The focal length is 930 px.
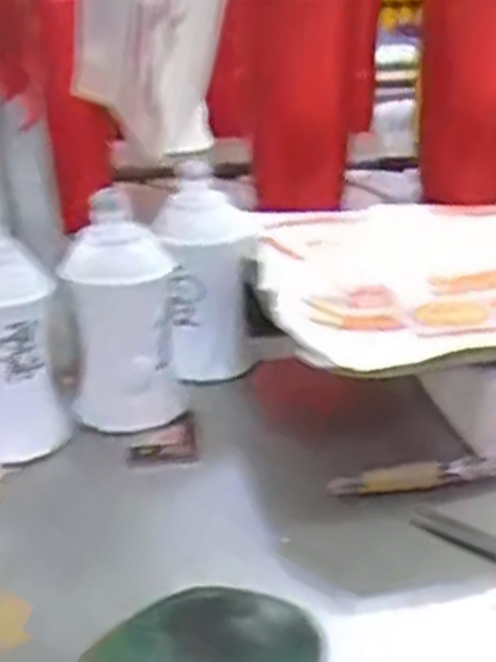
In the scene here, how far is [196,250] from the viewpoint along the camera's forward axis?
524 millimetres

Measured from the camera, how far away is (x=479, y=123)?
77.0cm

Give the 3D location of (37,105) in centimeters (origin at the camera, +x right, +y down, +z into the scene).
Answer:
(-10.5, -11.2, 49.1)

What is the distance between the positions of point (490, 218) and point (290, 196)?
167 millimetres

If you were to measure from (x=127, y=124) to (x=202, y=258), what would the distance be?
10.2 centimetres

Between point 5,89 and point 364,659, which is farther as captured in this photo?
point 5,89

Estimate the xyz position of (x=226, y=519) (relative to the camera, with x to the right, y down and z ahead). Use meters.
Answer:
(-0.010, 0.086, 0.422)

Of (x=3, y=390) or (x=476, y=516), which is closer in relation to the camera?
(x=476, y=516)

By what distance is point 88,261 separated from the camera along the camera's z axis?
18.82 inches

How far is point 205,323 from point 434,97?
1.150 feet

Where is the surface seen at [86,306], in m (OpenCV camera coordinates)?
(-0.080, -0.012, 0.476)

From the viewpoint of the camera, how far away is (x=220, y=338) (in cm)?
54.3

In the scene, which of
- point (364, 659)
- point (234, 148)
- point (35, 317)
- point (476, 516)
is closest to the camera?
point (364, 659)

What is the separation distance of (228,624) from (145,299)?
0.19 meters

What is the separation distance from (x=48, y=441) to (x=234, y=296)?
133 mm

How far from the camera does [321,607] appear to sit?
351 millimetres

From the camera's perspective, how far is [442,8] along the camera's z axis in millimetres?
699

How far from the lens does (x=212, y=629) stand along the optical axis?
33.9cm

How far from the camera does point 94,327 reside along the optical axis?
48.2 cm

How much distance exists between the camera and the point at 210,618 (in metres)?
0.34

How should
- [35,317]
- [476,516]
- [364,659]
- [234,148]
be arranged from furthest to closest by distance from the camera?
[234,148] > [35,317] > [476,516] > [364,659]

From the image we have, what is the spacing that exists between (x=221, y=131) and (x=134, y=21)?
0.44 metres

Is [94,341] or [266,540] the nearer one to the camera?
[266,540]
